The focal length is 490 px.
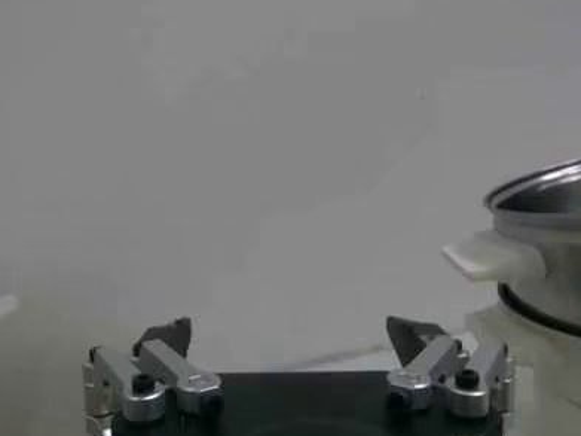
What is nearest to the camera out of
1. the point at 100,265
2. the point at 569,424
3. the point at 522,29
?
the point at 569,424

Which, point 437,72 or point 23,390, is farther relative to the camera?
point 23,390

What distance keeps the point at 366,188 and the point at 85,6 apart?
45.4 centimetres

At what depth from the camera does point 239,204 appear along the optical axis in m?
0.675

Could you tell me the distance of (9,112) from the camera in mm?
670

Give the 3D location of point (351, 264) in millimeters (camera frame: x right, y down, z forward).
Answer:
(82, 63, 680)

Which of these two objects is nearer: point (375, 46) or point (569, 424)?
point (569, 424)

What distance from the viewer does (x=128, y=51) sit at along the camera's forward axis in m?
0.654

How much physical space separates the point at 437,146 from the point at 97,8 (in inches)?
19.45

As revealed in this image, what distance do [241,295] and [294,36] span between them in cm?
35.8

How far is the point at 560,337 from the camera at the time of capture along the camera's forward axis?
0.301 m

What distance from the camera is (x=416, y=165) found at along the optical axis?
0.660 m

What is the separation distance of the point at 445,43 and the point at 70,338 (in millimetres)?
666

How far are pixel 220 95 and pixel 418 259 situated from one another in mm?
347

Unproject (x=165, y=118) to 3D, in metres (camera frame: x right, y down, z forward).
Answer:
(-0.172, -0.137, 0.663)

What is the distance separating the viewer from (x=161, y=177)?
2.211 ft

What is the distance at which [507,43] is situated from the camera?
2.091 feet

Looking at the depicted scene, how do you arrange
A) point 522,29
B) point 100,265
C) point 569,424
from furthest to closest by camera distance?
point 100,265 > point 522,29 > point 569,424

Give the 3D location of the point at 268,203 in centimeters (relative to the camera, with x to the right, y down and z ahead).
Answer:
(-3.2, -2.0, 67.4)

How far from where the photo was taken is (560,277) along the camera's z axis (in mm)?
292

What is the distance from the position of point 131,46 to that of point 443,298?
0.545m

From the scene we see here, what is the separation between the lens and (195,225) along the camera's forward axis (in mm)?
681

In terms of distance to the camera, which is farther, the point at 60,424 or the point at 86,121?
the point at 60,424
